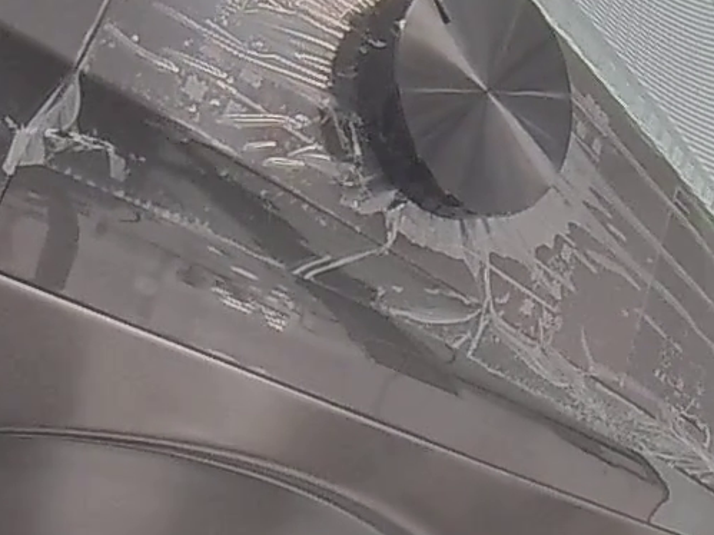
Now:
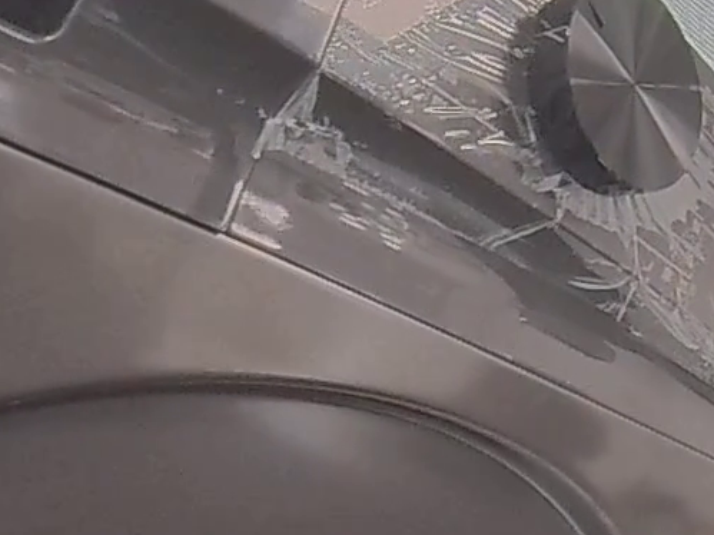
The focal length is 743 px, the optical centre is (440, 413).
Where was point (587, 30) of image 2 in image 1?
[430, 28]
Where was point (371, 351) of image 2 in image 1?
[163, 394]
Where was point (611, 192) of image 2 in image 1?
[456, 214]
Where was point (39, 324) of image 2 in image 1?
out of view
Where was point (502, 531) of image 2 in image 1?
out of view
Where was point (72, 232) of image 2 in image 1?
out of view
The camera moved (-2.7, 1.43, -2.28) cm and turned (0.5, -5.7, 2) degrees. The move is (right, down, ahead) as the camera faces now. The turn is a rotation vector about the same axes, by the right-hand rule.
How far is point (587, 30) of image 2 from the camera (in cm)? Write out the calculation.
Same point in image 1: (430, 28)
Lens distortion: too large to triangulate
Depth by eye ≈ 17.3 cm
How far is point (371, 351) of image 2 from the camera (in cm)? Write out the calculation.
Same point in image 1: (163, 394)
Lens distortion: too large to triangulate
Depth by eye ≈ 18.2 cm
